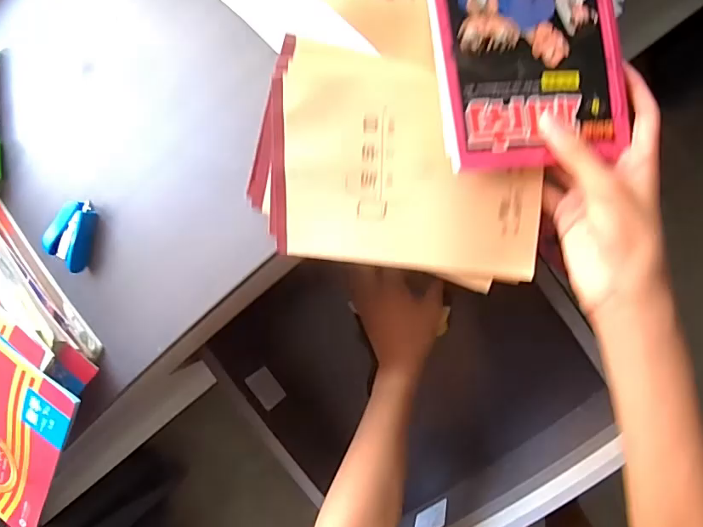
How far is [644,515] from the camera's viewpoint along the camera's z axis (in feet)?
0.892

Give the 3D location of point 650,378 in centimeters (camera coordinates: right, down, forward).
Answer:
(17.6, 6.6, 26.7)

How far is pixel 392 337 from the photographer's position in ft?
1.900

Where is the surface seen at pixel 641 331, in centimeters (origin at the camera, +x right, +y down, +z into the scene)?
(16.8, 3.7, 26.8)

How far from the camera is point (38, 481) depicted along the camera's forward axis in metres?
0.394

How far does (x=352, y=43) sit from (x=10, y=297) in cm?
35.2

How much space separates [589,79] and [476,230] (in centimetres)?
12.8

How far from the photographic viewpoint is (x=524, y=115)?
308 mm

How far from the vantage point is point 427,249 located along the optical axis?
1.166 ft

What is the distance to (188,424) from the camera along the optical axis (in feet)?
4.574

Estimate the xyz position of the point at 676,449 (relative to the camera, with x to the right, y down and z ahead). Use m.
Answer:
(0.195, 0.109, 0.255)

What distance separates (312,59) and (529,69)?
14.2 cm

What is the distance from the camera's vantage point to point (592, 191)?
28.1 cm

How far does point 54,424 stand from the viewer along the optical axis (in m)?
0.384

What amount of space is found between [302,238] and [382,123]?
0.103 metres

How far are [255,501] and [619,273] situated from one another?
1301 mm

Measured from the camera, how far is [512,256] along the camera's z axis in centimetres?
33.9
